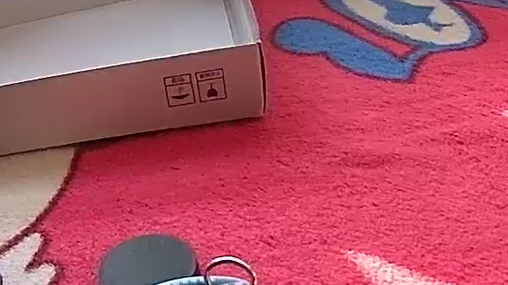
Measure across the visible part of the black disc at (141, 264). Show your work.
Real span ≈ 3.2 cm
Edge pixels: (99, 283), (188, 245)
Span in the image = √((188 − 99)² + (283 − 245)²) = 97 px
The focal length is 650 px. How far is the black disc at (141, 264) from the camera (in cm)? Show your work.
Depth = focal length × real span ÷ span in the image = 650 × 3.2 ÷ 97 = 21.4 cm
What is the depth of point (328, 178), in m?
0.249
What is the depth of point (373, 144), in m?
0.265
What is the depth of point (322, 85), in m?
0.320
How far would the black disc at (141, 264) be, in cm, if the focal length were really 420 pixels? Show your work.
Depth = focal length × real span ÷ span in the image = 420 × 3.2 ÷ 97 = 13.9 cm
